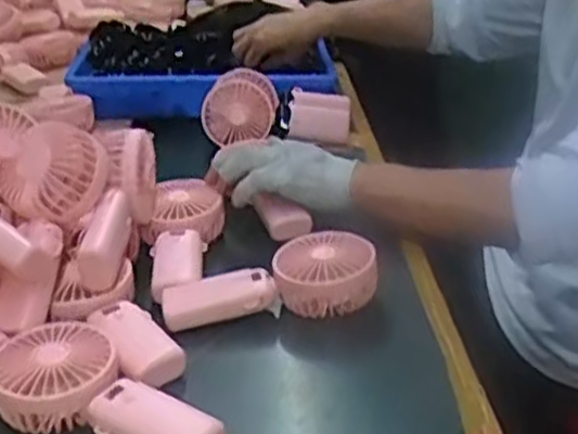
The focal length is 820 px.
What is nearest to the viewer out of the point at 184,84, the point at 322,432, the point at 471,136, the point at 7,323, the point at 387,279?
the point at 322,432

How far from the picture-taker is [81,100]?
41.37 inches

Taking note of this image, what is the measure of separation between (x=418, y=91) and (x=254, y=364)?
0.74m

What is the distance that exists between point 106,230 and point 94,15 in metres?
0.77

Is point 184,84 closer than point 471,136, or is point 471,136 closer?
point 184,84

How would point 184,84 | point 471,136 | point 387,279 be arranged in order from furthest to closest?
point 471,136
point 184,84
point 387,279

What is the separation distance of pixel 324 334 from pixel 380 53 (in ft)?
2.26

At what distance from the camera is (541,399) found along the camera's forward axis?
1.00 metres

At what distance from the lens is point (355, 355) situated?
65.2 centimetres

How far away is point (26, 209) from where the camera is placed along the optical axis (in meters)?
0.68

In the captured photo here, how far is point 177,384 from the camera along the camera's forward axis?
2.046ft

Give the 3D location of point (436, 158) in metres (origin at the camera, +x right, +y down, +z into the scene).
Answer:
(0.255, -0.100, 1.418)

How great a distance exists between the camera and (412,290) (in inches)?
28.26

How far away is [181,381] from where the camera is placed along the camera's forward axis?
62.6cm

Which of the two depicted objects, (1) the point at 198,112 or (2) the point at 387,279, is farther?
(1) the point at 198,112

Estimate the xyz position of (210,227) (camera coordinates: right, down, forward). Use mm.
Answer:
(-76, 10, 809)

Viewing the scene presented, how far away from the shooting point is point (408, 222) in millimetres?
813

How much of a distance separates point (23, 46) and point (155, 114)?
13.08 inches

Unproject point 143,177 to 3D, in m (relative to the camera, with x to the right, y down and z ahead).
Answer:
(-0.130, -0.036, 0.747)

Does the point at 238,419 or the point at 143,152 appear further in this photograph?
the point at 143,152

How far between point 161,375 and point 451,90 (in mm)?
763

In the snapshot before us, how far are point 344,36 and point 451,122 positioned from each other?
0.22 metres

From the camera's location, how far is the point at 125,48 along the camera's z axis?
3.824ft
